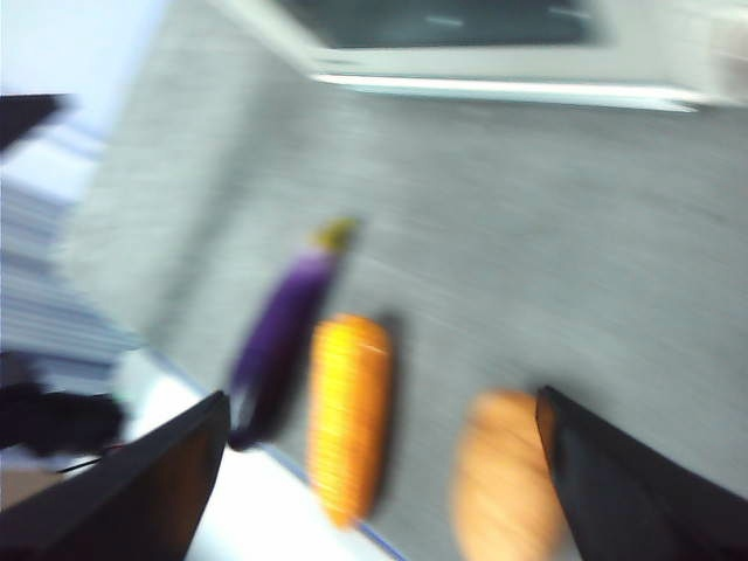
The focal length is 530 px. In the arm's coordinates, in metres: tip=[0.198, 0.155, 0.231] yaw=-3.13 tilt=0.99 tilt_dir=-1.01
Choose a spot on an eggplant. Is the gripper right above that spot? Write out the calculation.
Eggplant: pixel (281, 339)
Spot straight below the gripper: (633, 472)
Gap right in the picture ≈ -0.234 m
Gap up in the picture ≈ 0.104 m
Picture right, in the arm's axes = (cos(yaw), sin(yaw)) = (cos(-3.13), sin(-3.13)) = (-1.000, -0.012)
Picture up, in the arm's axes = (-sin(yaw), cos(yaw)) = (0.012, -1.000)
Move = gap right × picture right + gap up × picture up = -0.234 × (-1.000, -0.012) + 0.104 × (0.012, -1.000) = (0.235, -0.101) m
Target = tip + move = (0.198, 0.155) + (0.235, -0.101) = (0.433, 0.054) m
Distance to move = √(0.235² + (-0.101)²) = 0.256 m
Lined up (within 0.02 m)? 0.256 ≥ 0.02, so no
